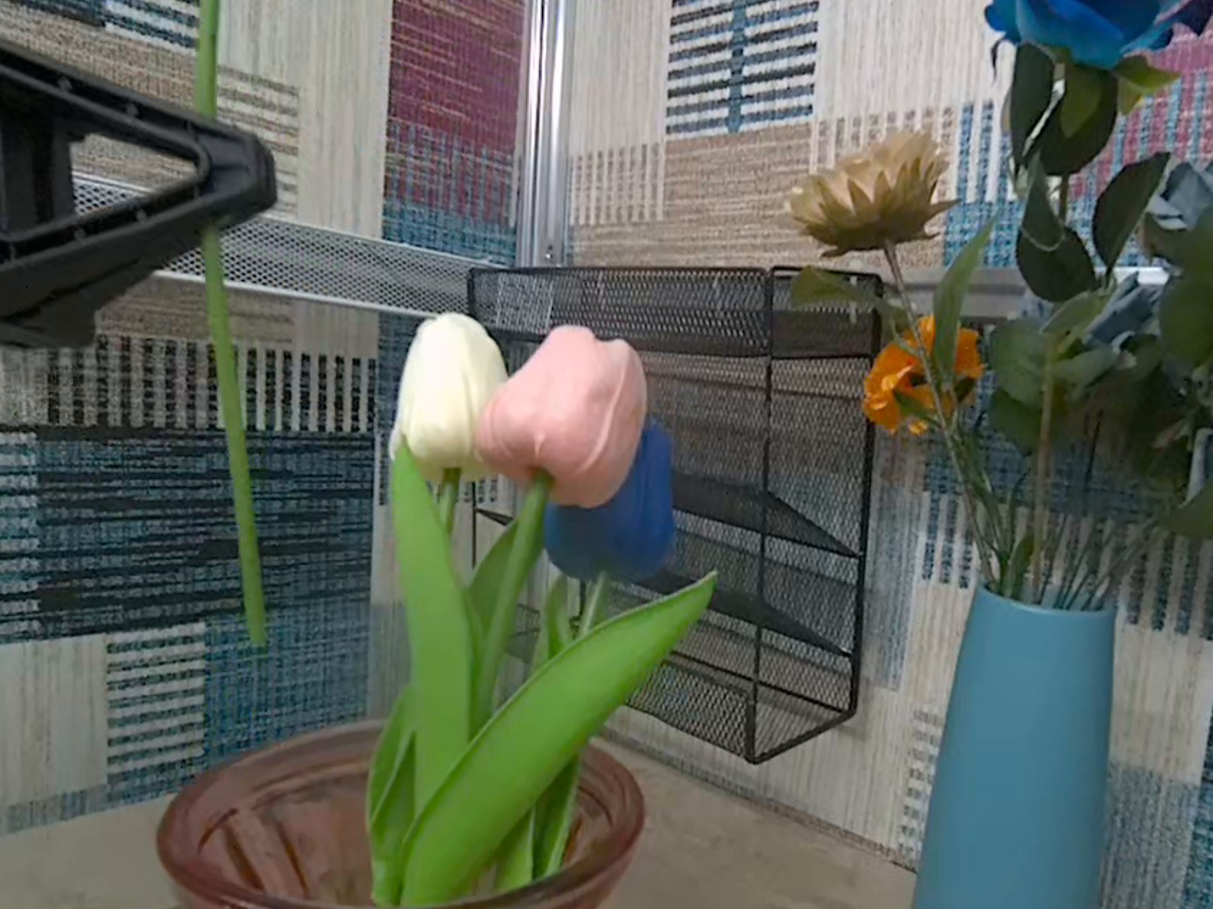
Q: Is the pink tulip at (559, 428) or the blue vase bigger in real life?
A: the blue vase
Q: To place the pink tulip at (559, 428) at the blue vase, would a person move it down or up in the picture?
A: down
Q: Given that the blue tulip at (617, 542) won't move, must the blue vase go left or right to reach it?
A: left
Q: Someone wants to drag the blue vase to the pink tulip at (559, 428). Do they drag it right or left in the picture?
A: left
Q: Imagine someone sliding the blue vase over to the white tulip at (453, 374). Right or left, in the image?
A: left
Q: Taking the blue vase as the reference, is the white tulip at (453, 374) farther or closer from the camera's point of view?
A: closer
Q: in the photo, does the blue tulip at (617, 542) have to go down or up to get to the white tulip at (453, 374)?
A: up
